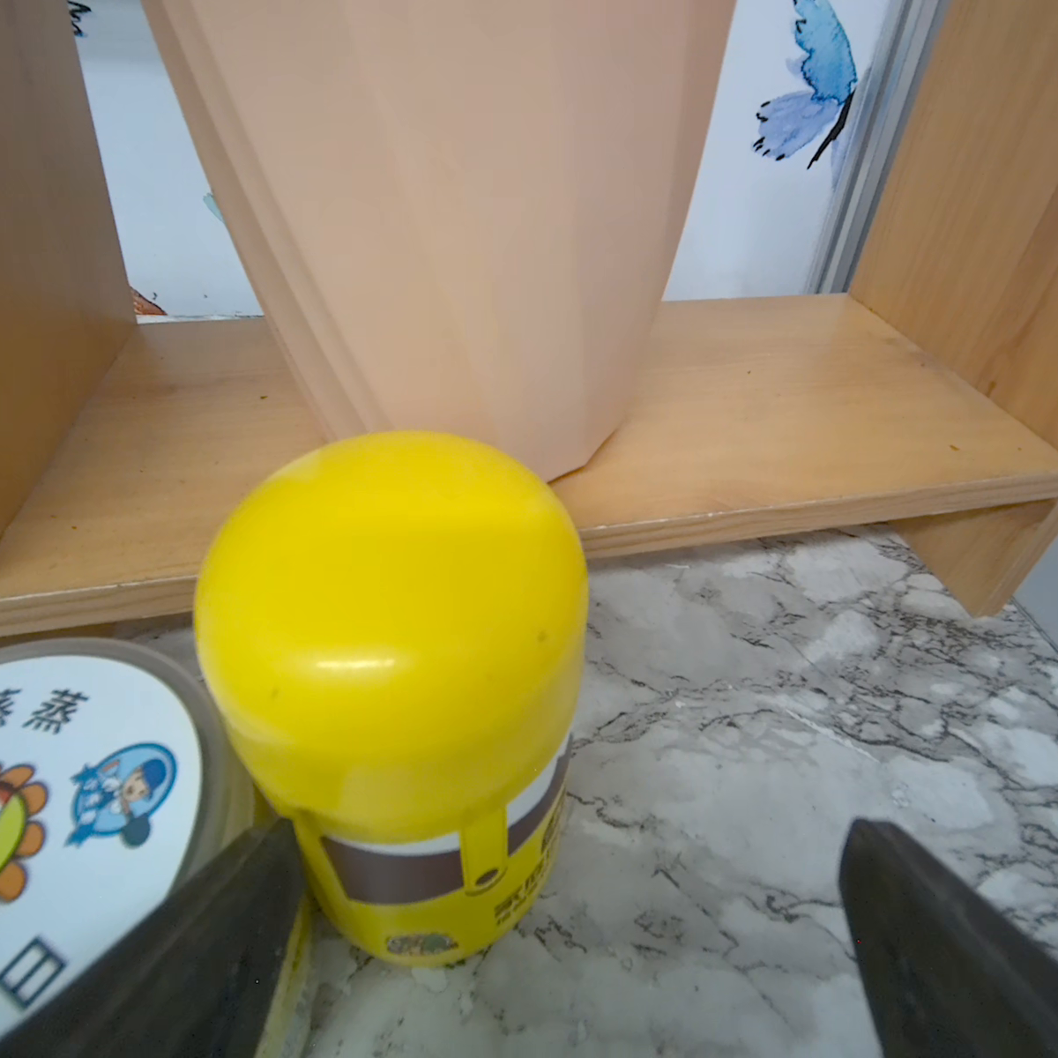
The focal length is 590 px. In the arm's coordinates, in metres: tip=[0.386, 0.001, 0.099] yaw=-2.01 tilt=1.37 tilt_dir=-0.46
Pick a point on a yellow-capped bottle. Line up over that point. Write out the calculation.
Yellow-capped bottle: pixel (389, 624)
Spot straight below the gripper: (534, 1035)
Offset right in the picture ≈ -0.028 m
Offset up in the picture ≈ 0.019 m
Picture right, in the arm's axes = (cos(yaw), sin(yaw)) = (cos(-2.01), sin(-2.01)) = (-0.425, -0.905)
Picture up, in the arm's axes = (-sin(yaw), cos(yaw)) = (0.905, -0.425)
Move = offset right · picture right + offset up · picture up = -0.028 · (-0.425, -0.905) + 0.019 · (0.905, -0.425) = (0.029, 0.017) m
Target = tip + move = (0.386, 0.001) + (0.029, 0.017) = (0.415, 0.018) m
Length of the move = √(0.029² + 0.017²) = 0.034 m
Lined up already (within 0.02 m)? 0.034 ≥ 0.02, so no
